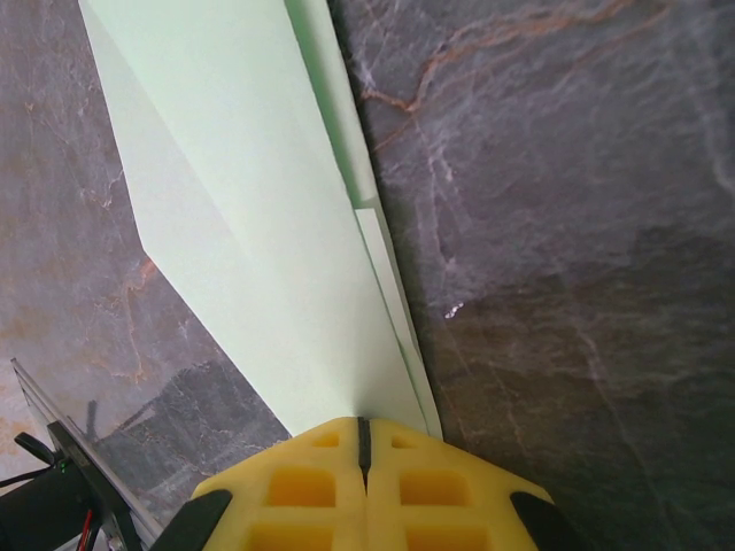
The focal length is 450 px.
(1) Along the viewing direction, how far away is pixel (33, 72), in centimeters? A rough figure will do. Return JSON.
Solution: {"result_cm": 17}
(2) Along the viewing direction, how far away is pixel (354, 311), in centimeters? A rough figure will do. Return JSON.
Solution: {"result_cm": 8}
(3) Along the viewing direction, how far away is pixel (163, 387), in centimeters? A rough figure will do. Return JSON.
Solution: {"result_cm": 18}
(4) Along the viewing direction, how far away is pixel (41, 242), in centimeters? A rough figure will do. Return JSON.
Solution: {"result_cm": 25}
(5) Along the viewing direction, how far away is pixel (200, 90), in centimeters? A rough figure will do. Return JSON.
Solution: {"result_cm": 10}
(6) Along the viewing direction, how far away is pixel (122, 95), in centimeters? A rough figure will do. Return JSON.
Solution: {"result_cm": 12}
